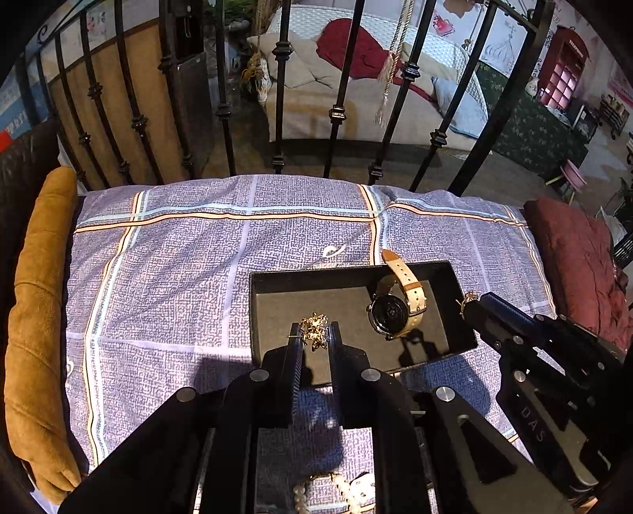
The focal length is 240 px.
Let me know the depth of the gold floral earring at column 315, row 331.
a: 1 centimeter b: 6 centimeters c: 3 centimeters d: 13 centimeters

d: 13 centimeters

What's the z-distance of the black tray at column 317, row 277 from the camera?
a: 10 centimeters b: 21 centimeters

b: 21 centimeters

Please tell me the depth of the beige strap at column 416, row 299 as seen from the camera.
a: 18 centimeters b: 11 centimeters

a: 18 centimeters

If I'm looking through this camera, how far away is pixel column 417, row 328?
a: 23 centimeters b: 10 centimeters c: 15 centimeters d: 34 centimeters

a: 23 centimeters

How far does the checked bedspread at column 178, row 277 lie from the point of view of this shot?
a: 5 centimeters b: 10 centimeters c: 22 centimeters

c: 22 centimeters

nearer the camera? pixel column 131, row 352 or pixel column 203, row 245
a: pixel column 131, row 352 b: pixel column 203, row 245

a: pixel column 131, row 352

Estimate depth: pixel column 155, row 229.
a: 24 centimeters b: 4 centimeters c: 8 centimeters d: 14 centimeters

a: 24 centimeters

